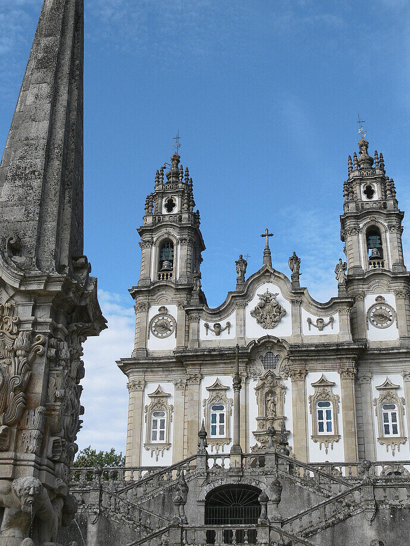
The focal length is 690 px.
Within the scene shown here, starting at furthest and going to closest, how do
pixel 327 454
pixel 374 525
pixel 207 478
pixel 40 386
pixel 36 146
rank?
pixel 327 454, pixel 207 478, pixel 374 525, pixel 36 146, pixel 40 386

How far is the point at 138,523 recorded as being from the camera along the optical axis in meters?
21.4

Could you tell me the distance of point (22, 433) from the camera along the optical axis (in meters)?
7.74

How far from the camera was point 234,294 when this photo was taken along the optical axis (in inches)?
1398

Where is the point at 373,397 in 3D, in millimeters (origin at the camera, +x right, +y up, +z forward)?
(7984, -5899, 32708)

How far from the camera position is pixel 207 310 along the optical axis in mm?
35441

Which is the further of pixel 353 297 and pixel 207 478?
pixel 353 297

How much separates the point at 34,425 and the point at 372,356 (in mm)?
27541

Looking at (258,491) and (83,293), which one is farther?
(258,491)

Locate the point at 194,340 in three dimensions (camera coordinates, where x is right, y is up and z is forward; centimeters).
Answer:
(-54, -342, 3489)

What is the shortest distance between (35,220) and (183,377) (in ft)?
86.9

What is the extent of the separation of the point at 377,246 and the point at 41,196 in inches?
1169

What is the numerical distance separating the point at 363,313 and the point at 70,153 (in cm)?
2697

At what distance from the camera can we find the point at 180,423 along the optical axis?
1327 inches

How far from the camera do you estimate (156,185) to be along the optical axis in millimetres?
40385

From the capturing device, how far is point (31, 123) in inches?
384

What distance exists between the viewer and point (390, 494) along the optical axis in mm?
22196

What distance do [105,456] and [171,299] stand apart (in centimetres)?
2010

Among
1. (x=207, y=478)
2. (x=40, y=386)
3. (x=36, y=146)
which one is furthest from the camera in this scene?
(x=207, y=478)

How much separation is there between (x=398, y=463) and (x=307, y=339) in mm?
8218

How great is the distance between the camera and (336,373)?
108ft

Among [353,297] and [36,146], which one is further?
[353,297]

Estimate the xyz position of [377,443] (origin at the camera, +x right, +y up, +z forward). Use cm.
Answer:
(791, -780, 3168)
